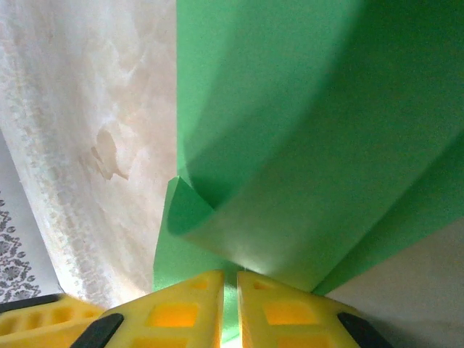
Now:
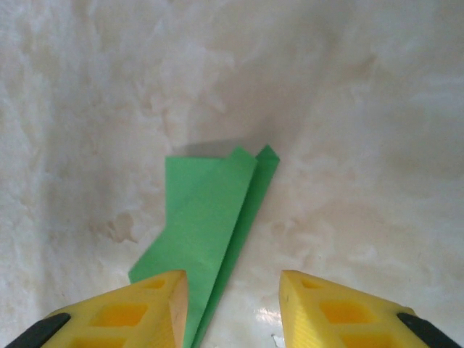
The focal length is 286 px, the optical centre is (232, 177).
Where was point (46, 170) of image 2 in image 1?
[27, 87]
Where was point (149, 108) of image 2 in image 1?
out of view
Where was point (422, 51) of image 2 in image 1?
out of view
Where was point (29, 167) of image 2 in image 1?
[17, 87]
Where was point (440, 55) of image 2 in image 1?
out of view
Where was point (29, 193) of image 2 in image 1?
[28, 121]
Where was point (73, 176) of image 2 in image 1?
[46, 86]
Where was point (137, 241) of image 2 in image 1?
[127, 176]
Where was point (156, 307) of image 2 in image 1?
on the gripper
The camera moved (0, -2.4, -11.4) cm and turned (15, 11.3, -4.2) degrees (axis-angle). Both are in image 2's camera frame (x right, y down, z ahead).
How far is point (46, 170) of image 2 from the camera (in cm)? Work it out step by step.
In image 1: (27, 87)
Lens distortion: small
Corrected for the turn = (27, 87) rotated by (-15, -11.3, 4.2) degrees = (-51, 138)
Parallax in x = -51 - 46 = -97 px
Pixels from centre = -51 - 232 = -283 px
Depth = (focal length × move right - pixels from centre × move ahead) / parallax = (286 × 0 - (-283) × (-11.4)) / (-97) = (0 - 3226.2) / (-97) = -3226.2 / (-97) = 33.3 cm
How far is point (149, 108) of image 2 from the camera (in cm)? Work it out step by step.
In image 1: out of view, so can't triangulate
Estimated depth ≈ 21.8 cm
